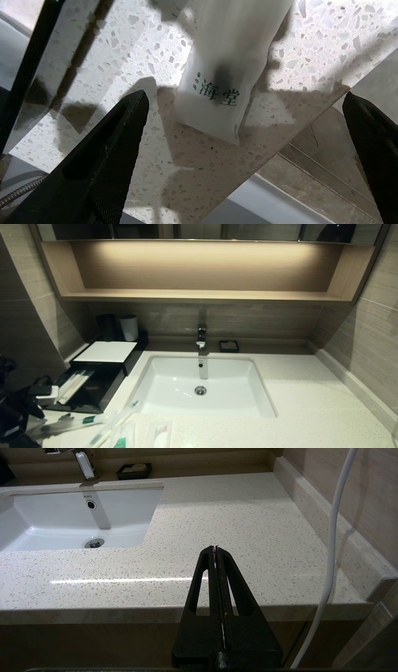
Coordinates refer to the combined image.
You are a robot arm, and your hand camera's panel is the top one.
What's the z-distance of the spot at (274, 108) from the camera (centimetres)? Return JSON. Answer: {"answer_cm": 14.5}
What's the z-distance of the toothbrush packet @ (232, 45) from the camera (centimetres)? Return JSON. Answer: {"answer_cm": 13.0}
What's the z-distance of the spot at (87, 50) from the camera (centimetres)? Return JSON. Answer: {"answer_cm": 14.4}
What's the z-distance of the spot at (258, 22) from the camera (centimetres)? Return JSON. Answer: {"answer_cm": 12.3}
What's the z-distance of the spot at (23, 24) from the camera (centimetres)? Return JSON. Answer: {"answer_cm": 12.7}
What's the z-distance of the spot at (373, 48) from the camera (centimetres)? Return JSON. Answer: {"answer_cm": 12.1}
